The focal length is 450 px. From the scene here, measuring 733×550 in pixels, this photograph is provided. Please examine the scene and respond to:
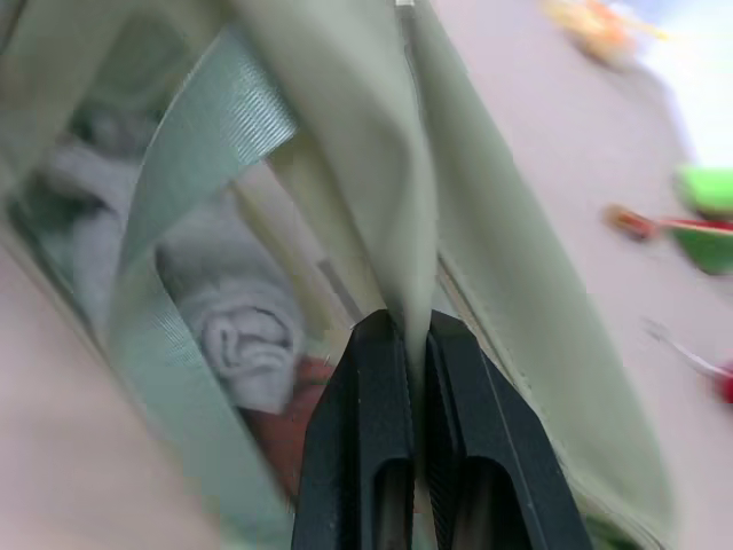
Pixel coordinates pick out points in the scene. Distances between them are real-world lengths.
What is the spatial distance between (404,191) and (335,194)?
22 millimetres

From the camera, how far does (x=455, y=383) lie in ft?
0.22

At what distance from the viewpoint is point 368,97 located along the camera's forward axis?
0.252 ft

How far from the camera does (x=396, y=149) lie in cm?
7.8

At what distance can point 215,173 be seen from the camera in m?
0.09

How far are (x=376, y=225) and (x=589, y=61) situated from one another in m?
0.74

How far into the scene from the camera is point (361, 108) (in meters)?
0.08

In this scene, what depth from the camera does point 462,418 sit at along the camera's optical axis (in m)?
0.06

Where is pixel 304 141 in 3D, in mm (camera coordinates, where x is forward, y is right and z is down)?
(91, -12, -27)

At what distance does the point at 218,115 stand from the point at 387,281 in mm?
44

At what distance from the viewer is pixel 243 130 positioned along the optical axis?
84 mm

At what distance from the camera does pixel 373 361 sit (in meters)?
0.07

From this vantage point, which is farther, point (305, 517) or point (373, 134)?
point (373, 134)

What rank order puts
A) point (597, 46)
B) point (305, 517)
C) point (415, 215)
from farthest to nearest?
point (597, 46) > point (415, 215) > point (305, 517)

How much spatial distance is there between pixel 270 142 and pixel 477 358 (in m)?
0.05

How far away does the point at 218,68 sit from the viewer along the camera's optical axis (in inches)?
3.19

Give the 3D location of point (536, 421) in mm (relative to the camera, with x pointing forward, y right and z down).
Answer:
(67, 26, 21)

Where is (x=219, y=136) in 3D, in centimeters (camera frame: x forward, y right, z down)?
(8.4, -2.7, -2.6)

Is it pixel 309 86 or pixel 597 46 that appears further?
pixel 597 46

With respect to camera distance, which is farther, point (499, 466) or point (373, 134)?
point (373, 134)

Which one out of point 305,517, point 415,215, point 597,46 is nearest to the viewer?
point 305,517

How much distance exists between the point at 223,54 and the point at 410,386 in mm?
67
